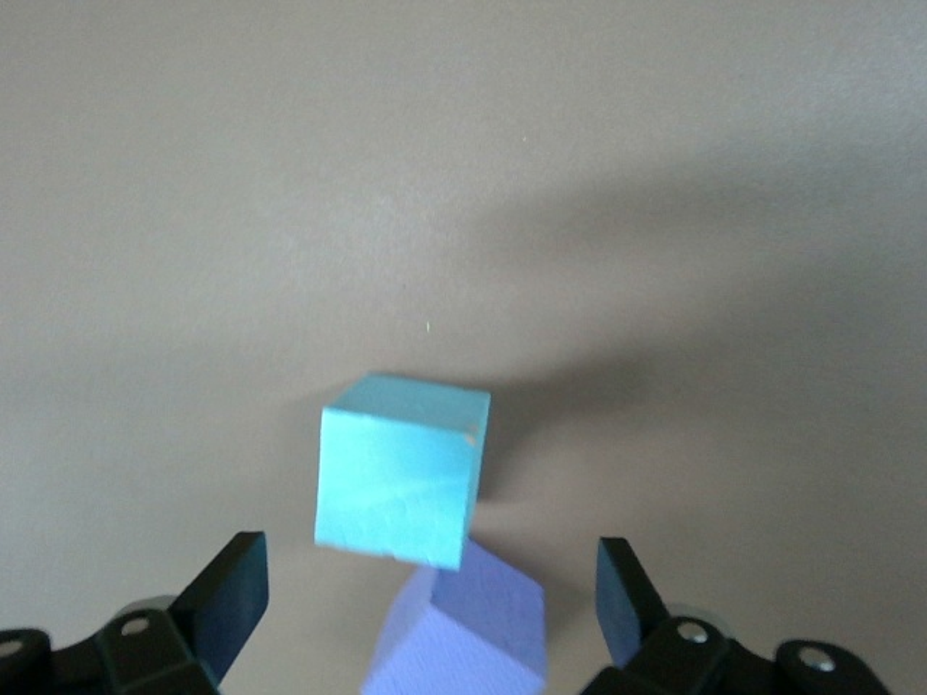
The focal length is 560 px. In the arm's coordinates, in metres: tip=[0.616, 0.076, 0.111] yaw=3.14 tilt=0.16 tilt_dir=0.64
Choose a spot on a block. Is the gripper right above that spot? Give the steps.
Block: pixel (400, 448)
Spot straight below the gripper: (460, 487)
Gap right in the picture ≈ -0.023 m
Gap up in the picture ≈ 0.016 m
Picture right, in the arm's axes = (cos(yaw), sin(yaw)) = (cos(3.14), sin(3.14)) = (-1.000, 0.002)
Picture up, in the arm's axes = (-sin(yaw), cos(yaw)) = (-0.002, -1.000)
Move = gap right × picture right + gap up × picture up = -0.023 × (-1.000, 0.002) + 0.016 × (-0.002, -1.000) = (0.023, -0.016) m
Target = tip + move = (0.616, 0.076) + (0.023, -0.016) = (0.639, 0.060) m
Length of the move = √(0.023² + (-0.016)²) = 0.028 m
Lined up (within 0.02 m)? 0.028 ≥ 0.02, so no
